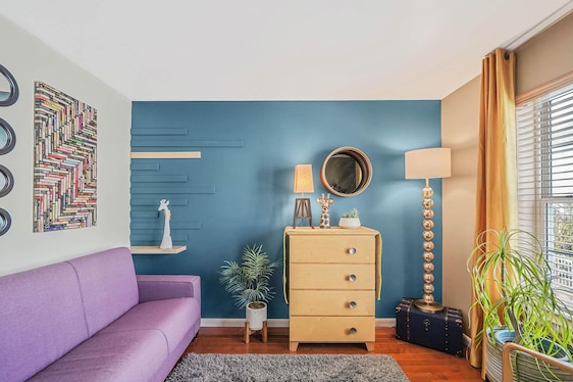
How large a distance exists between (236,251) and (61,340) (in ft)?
5.14

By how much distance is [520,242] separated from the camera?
6.28 feet

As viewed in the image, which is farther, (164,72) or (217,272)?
(217,272)

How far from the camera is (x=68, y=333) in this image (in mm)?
1557

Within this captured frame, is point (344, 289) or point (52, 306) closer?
point (52, 306)

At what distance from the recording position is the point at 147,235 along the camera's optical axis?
289 cm

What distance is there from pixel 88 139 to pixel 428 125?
3344 millimetres

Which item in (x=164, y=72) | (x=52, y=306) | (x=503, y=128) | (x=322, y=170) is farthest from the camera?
(x=322, y=170)

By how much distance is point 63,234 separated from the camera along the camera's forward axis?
6.65 feet

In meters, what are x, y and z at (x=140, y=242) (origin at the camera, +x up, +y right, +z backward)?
(-0.57, -1.61, -2.89)

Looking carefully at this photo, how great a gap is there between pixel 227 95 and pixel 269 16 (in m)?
1.30

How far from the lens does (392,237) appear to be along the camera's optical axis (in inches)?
112

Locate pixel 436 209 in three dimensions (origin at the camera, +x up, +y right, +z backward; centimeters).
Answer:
(-21, 163, -281)

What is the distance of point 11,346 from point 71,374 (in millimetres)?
305

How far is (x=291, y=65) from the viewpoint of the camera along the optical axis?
7.10 feet

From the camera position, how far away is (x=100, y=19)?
64.3 inches

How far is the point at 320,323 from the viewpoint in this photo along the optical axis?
2299 mm

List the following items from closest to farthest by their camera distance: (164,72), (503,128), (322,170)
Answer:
(503,128) < (164,72) < (322,170)

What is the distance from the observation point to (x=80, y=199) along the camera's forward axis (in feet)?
7.23

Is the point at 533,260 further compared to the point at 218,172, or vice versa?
the point at 218,172

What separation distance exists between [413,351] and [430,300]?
1.61ft

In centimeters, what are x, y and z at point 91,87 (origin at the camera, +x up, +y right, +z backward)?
(92, -174, -236)

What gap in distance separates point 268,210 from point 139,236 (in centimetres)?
146
